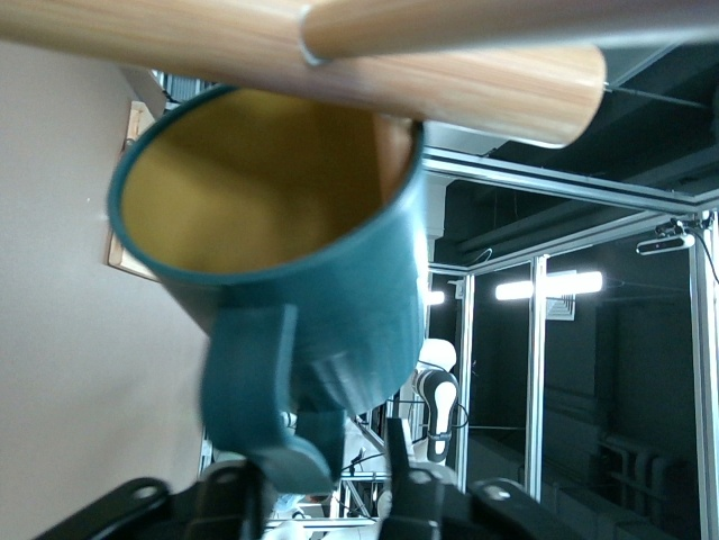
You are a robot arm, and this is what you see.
> Sideways adjustment for the cup at pixel (337, 293)? I need it in cm.
Right: 0.6 cm
> Check the wrist cam and decide if the hand goes up or down to aim at the cup at pixel (337, 293).
Up
> Camera-to-cup at pixel (337, 293) range? I need it in cm.
Roughly 8.4 cm
